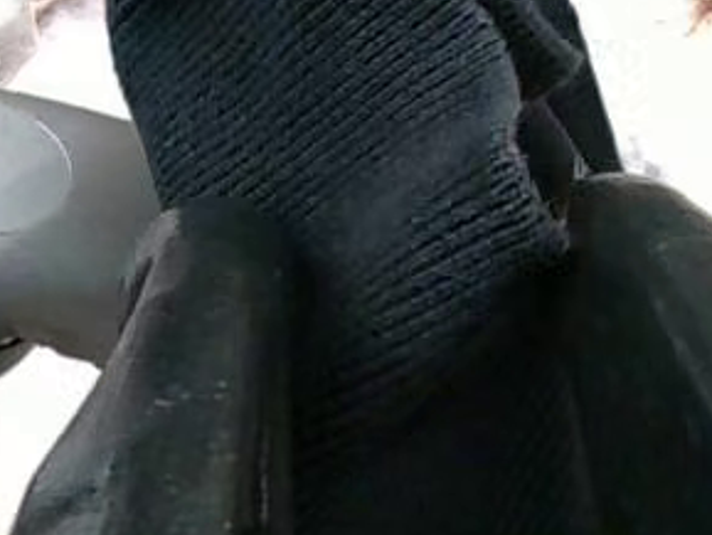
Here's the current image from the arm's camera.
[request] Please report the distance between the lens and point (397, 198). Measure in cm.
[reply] Approximately 9.0 centimeters
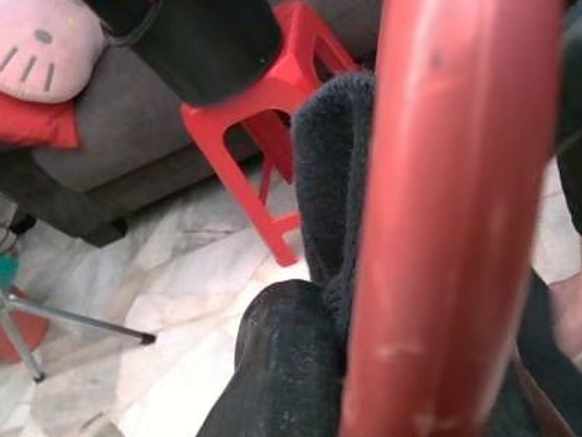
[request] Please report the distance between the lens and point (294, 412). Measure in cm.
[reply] Approximately 6.1 centimeters
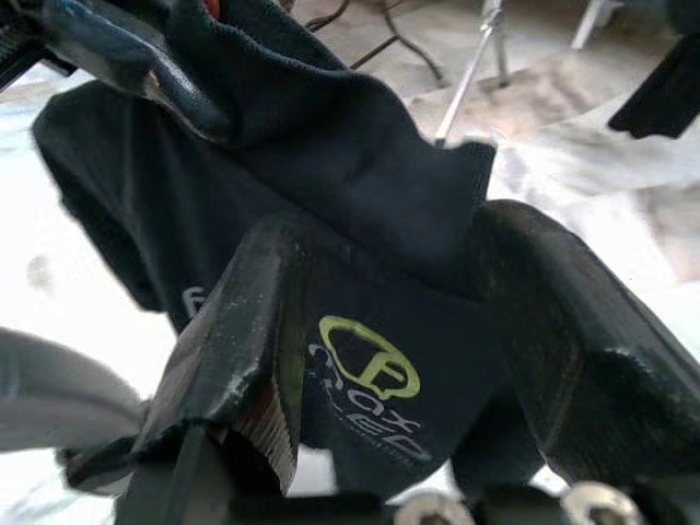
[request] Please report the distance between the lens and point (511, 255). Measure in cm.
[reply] Approximately 7.8 centimeters
